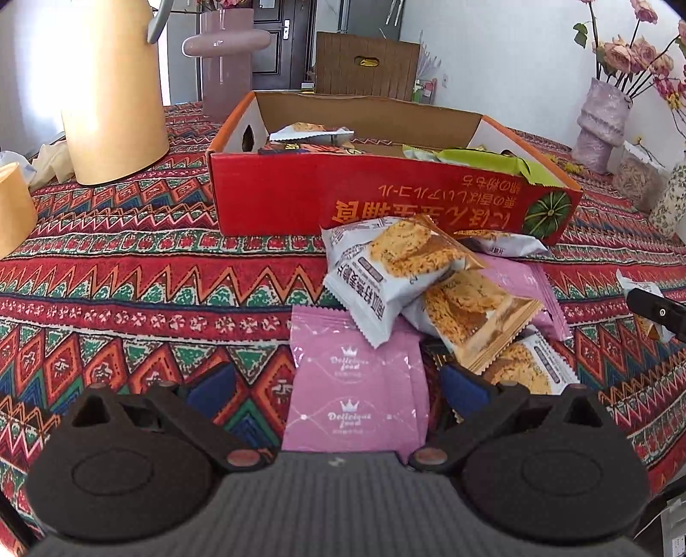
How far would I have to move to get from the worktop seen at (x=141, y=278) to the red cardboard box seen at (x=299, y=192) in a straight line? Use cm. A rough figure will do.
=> ~13 cm.
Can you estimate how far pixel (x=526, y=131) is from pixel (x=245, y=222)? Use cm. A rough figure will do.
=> ~127 cm.
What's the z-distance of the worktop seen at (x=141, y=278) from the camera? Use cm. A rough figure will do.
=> ~20 cm.
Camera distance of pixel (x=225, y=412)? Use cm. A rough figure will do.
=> ~14 cm.
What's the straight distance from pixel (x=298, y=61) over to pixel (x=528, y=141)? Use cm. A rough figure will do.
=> ~430 cm.
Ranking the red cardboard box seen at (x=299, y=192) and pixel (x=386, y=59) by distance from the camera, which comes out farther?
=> Pixel (x=386, y=59).
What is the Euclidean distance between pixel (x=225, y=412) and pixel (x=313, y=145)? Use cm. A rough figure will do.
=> ~18 cm.
